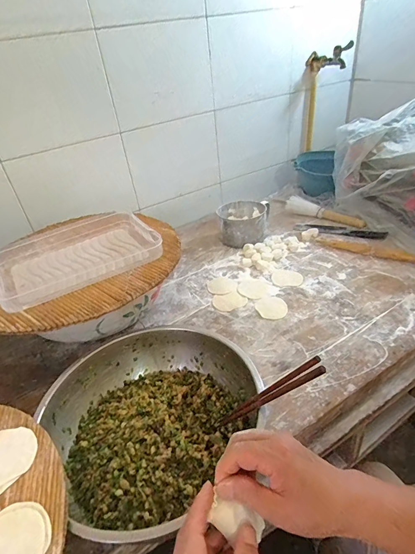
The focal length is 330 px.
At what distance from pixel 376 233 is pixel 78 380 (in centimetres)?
82.4

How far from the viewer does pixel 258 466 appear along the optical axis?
0.923 ft

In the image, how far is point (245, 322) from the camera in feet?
2.328

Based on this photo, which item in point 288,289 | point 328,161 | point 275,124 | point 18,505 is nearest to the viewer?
point 18,505

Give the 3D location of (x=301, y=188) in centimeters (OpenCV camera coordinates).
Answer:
(33.5, -31.4, 118.8)

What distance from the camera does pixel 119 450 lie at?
45.9cm

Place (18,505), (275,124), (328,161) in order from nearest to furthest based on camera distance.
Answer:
(18,505) < (328,161) < (275,124)

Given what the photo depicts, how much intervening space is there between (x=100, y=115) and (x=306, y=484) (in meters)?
0.974

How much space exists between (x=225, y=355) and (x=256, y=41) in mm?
1051

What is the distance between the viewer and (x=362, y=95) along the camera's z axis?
1280 mm

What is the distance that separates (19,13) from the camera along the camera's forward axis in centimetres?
74.6

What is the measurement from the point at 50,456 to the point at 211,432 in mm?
212

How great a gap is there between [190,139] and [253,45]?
0.355 metres

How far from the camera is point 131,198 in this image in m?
1.069

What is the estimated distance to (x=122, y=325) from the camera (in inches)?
25.83

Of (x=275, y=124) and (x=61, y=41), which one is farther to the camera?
(x=275, y=124)

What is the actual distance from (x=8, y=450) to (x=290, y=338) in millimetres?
487

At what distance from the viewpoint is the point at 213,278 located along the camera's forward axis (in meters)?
0.843

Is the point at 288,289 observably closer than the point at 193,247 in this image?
Yes

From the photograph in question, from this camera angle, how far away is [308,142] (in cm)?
133.7

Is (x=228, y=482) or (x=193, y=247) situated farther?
(x=193, y=247)

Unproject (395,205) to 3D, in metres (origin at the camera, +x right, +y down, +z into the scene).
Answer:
(0.480, -0.183, 0.855)

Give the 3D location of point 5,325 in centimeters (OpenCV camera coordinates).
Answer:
(-32.4, 7.7, 53.6)
